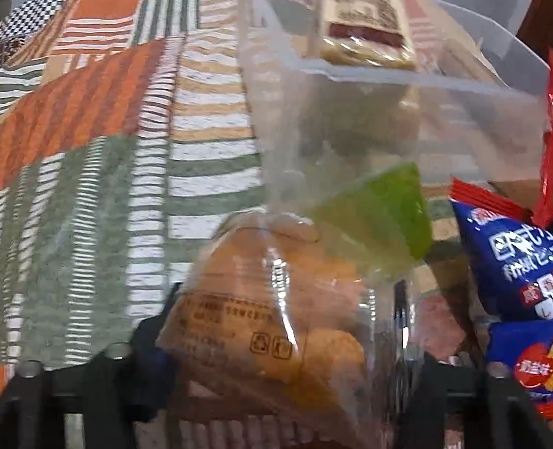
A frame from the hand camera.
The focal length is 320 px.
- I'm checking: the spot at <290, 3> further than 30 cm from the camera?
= No
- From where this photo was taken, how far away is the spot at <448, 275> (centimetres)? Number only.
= 12.8
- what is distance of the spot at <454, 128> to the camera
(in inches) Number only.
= 4.9
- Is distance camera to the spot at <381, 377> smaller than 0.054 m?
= No
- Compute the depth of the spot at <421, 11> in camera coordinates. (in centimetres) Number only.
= 19.9
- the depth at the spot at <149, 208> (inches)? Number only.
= 5.6
